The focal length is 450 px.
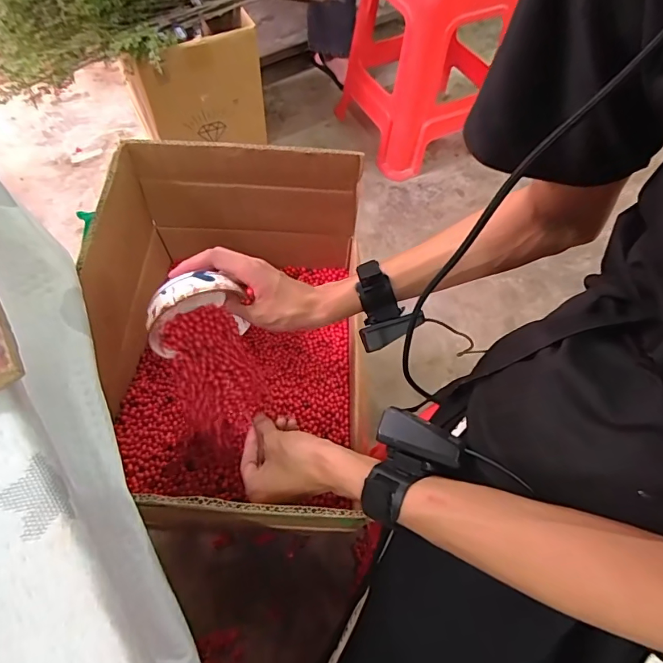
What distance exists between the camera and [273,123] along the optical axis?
4.830 feet

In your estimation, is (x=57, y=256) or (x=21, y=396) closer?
(x=21, y=396)

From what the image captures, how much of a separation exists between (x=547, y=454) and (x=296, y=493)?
0.701ft

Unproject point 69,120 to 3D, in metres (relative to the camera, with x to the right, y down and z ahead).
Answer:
(-0.833, -0.670, 1.426)

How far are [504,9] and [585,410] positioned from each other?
1201 mm

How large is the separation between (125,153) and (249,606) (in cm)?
75.9

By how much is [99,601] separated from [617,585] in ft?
0.866

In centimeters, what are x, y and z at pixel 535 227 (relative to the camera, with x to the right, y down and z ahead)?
(18.9, -9.6, 41.4)

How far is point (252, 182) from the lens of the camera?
607mm

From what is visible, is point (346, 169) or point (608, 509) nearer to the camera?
point (608, 509)

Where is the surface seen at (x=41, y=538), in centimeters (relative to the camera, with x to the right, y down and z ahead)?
(-13.3, 9.5, 20.6)

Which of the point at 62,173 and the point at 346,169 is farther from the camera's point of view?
the point at 62,173

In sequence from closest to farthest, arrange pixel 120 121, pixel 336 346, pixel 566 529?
pixel 566 529 → pixel 336 346 → pixel 120 121

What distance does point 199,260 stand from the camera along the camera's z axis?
45.6 cm

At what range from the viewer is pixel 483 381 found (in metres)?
0.404

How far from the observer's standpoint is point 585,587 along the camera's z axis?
0.837 ft

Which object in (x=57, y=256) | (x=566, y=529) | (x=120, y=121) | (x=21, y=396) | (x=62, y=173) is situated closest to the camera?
(x=21, y=396)

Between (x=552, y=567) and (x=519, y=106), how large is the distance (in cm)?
29.8

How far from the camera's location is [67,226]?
1.229m

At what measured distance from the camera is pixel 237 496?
514mm

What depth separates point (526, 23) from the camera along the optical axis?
26.7cm

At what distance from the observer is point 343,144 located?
1426 millimetres

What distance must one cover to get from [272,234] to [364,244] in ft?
1.817
